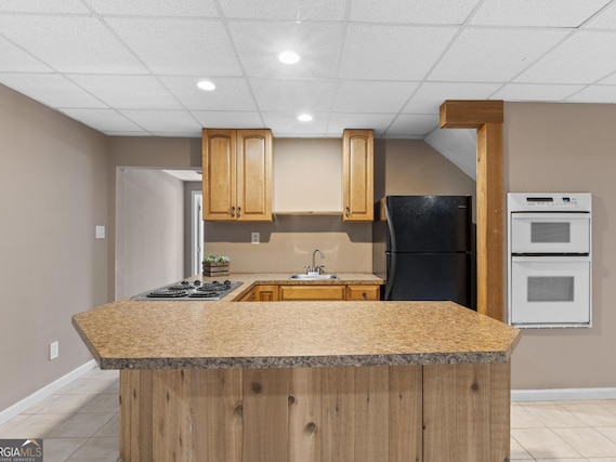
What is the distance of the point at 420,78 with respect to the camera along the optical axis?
257 cm

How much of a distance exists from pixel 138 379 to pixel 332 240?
3.09 m

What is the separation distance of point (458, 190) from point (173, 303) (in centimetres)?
323

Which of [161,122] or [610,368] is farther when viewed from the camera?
[161,122]

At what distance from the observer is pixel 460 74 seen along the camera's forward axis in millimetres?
2499

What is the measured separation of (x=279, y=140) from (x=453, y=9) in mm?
2617

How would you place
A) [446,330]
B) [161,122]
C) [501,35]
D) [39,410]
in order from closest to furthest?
[446,330], [501,35], [39,410], [161,122]

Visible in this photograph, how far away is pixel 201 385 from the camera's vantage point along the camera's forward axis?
1.19 m

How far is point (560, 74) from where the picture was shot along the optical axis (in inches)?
97.8

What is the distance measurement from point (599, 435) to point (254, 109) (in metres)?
3.34

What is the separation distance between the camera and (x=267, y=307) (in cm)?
189

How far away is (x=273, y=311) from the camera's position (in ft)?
5.89

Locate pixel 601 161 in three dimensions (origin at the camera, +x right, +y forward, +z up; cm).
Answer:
(229, 299, 54)

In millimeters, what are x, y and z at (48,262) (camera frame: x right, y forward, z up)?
(-2084, 3221, -253)

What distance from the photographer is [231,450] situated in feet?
3.92

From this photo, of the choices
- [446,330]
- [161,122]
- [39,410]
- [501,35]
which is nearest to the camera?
[446,330]

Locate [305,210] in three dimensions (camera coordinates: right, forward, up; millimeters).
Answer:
(-21, 4210, 220)

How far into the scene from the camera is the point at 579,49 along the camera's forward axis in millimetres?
2146

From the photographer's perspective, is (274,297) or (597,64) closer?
(597,64)

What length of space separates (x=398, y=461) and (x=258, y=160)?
309 cm

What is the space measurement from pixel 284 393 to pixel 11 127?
2.85 meters

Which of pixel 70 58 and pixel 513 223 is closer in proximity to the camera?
pixel 70 58

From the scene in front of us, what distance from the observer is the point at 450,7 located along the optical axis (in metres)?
1.78
